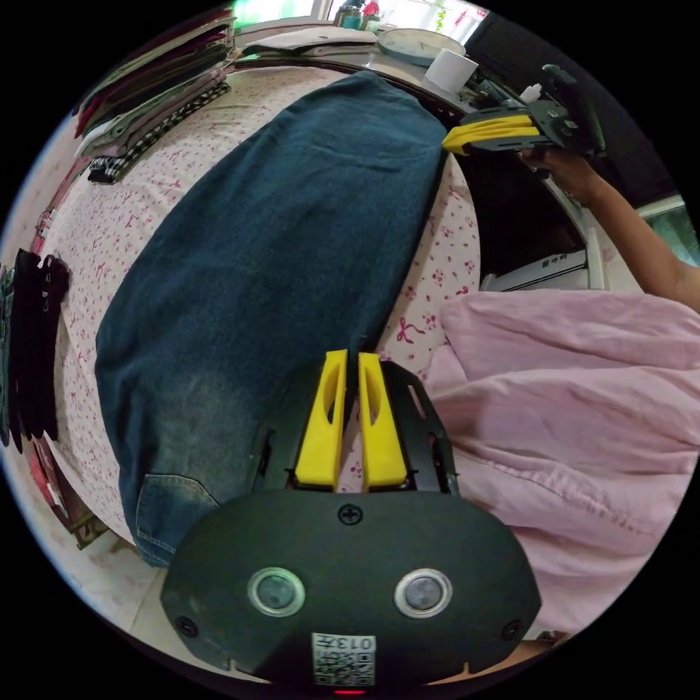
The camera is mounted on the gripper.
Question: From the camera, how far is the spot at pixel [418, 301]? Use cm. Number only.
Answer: 22.6

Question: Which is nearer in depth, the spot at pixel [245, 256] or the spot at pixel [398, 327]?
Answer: spot at pixel [245, 256]

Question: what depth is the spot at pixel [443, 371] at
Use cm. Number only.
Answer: 21.0

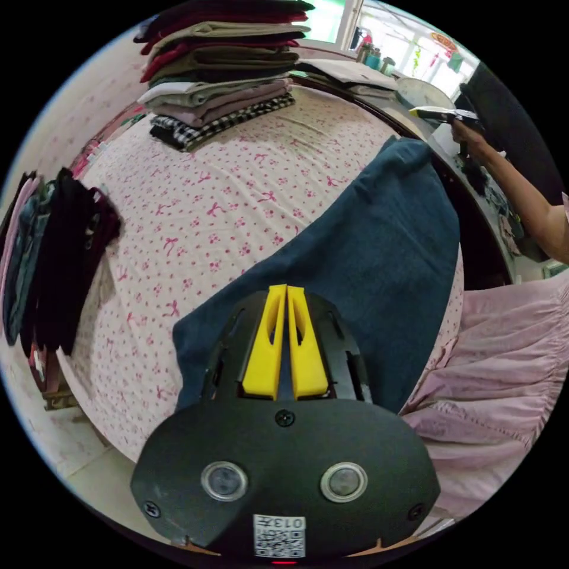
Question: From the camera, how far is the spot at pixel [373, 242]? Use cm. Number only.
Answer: 22.8

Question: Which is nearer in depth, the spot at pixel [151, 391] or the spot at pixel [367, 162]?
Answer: spot at pixel [151, 391]

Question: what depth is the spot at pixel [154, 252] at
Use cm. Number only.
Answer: 23.1

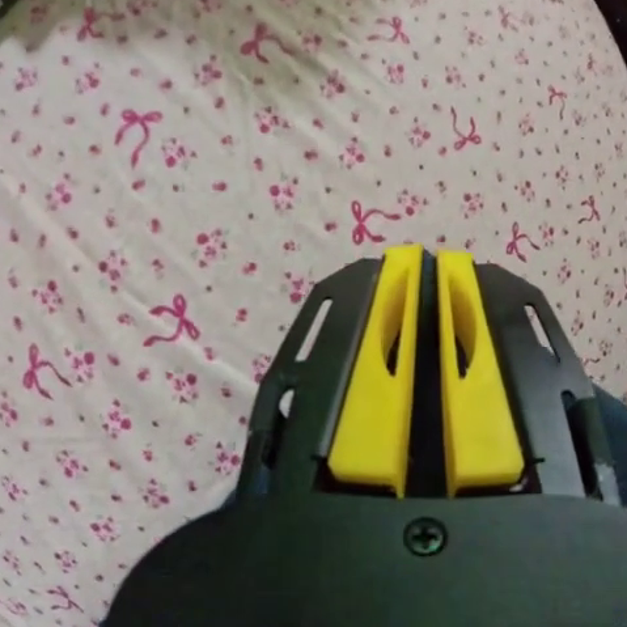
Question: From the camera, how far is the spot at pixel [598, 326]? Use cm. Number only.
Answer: 26.0

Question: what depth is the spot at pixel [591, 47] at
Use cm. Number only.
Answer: 24.3

